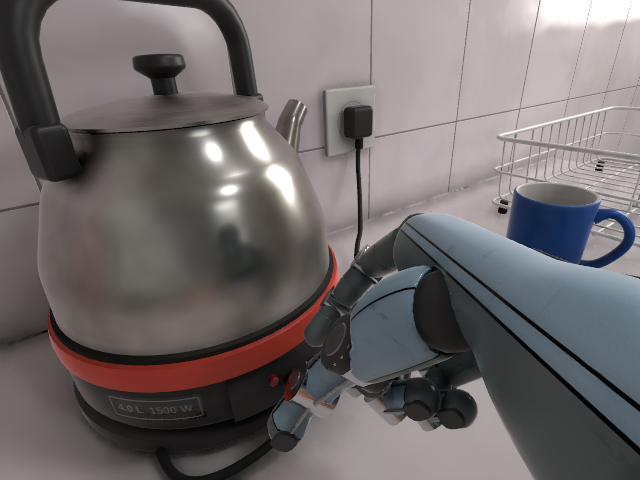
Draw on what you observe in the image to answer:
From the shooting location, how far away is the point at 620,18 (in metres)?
0.825

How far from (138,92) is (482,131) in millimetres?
582

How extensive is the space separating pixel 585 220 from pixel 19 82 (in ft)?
1.493

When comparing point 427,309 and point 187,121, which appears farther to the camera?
point 187,121

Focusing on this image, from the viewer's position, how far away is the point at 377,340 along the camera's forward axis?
0.115 m

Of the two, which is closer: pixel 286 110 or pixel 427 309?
pixel 427 309

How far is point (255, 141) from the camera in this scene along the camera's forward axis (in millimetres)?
234

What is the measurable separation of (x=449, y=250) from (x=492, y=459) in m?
0.200

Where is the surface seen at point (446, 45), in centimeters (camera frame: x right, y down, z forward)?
(19.2, -29.5, 54.9)

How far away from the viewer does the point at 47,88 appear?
18.7cm

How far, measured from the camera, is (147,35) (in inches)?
13.11

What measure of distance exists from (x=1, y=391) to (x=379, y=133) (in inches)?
20.02

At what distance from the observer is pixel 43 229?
220 millimetres

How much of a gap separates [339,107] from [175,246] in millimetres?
337

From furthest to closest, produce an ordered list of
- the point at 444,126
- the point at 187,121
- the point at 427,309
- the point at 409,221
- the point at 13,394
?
the point at 444,126 → the point at 13,394 → the point at 187,121 → the point at 409,221 → the point at 427,309

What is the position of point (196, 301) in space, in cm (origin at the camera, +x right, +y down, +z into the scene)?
(-7.0, 3.5, 20.6)

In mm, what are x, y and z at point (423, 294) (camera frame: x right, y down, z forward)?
(30, 16, 105)

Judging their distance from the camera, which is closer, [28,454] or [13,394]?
[28,454]

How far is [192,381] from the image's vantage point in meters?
0.218

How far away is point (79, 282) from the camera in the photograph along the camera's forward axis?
205 millimetres

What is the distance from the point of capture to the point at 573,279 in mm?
68

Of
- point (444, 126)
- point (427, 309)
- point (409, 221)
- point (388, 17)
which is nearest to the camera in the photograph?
point (427, 309)

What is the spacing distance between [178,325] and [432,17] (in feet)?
1.754
